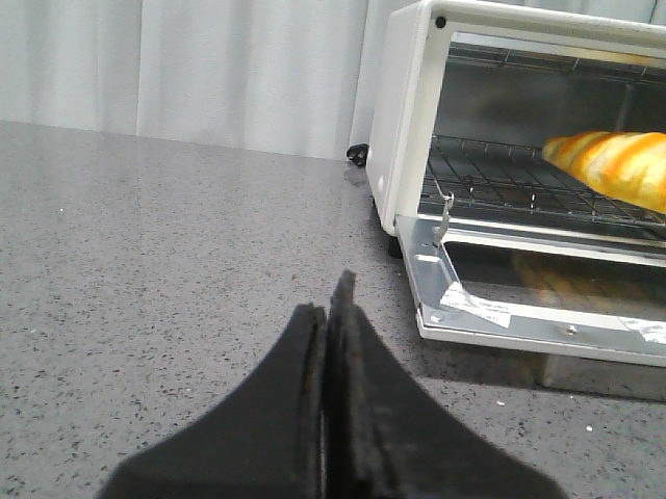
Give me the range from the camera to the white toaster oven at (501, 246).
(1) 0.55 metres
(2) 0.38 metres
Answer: 2
